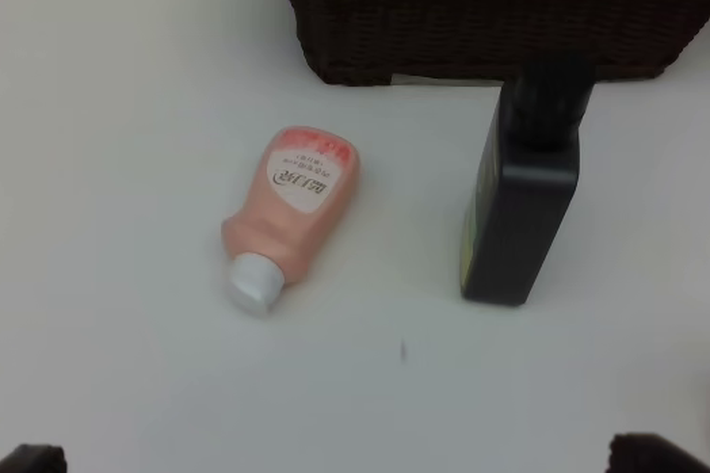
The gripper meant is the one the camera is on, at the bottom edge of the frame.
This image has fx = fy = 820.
pre-approach fingertip alignment for the dark basket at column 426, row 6 = 0.062 m right and 0.028 m up
remaining fingertip advance to the dark basket = 0.386 m
